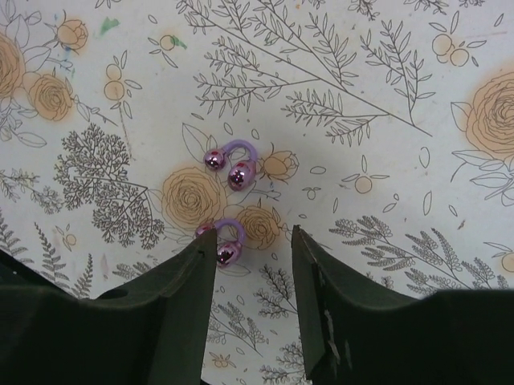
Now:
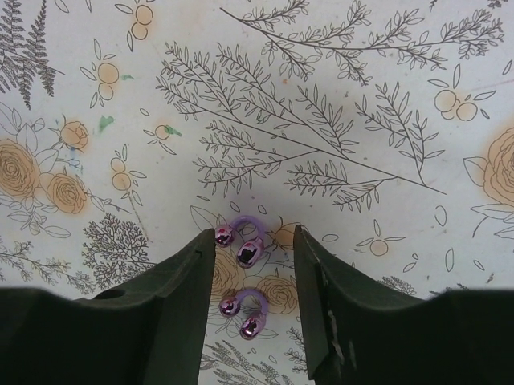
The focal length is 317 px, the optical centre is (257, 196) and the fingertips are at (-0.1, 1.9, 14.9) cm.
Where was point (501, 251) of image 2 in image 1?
[474, 198]
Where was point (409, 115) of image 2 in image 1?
[408, 54]
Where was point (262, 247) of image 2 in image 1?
[249, 174]
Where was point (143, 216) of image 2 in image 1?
[130, 131]
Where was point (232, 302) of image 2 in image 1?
[209, 229]
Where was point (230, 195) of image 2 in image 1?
[226, 116]
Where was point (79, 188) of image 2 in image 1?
[65, 93]
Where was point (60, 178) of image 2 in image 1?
[47, 80]
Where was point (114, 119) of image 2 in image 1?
[119, 22]
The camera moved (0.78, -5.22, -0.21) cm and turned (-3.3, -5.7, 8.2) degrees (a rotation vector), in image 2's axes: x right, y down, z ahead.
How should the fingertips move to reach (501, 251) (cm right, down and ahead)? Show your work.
Match in image 1: (474, 198)
Lens distortion: small
With the camera's turn undone = (474, 198) rotated by (3.3, 5.7, -8.2) degrees = (521, 143)
Disparity in y = 143 − 251 = -108 px
Pixels from centre = 143 − 196 = -53 px
Depth = (focal length × move down − pixels from centre × move ahead) ÷ disparity = (317 × (-5.22) − (-53) × (-0.21)) ÷ (-108) = (-1654.74 − 11.13) ÷ (-108) = -1665.87 ÷ (-108) = 15.4 cm
Right of the camera ≈ 12.1 cm
Down from the camera ≈ 2.7 cm
Offset = (right, down, depth) − fingertips = (12.1, 2.7, 15.4) − (-0.1, 1.9, 14.9) = (12.2, 0.8, 0.5) cm
Between the fingers? no
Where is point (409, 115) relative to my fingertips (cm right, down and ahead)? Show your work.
Match in image 1: (408, 54)
Lens distortion: small
With the camera's turn undone = (408, 54) rotated by (3.3, 5.7, -8.2) degrees = (429, -1)
Disparity in y = -1 − 115 = -116 px
Pixels from centre = -1 − 196 = -197 px
Depth = (focal length × move down − pixels from centre × move ahead) ÷ disparity = (317 × (-5.22) − (-197) × (-0.21)) ÷ (-116) = (-1654.74 − 41.37) ÷ (-116) = -1696.11 ÷ (-116) = 14.6 cm
Right of the camera = (x − centre x) × depth ÷ focal length = (409 − 257) × 14.6 ÷ 317 = 7.0 cm
Down from the camera = (y − centre y) × depth ÷ focal length = (115 − 196) × 14.6 ÷ 317 = -3.7 cm
Offset = (right, down, depth) − fingertips = (7.0, -3.7, 14.6) − (-0.1, 1.9, 14.9) = (7.1, -5.6, -0.3) cm
Between the fingers? no
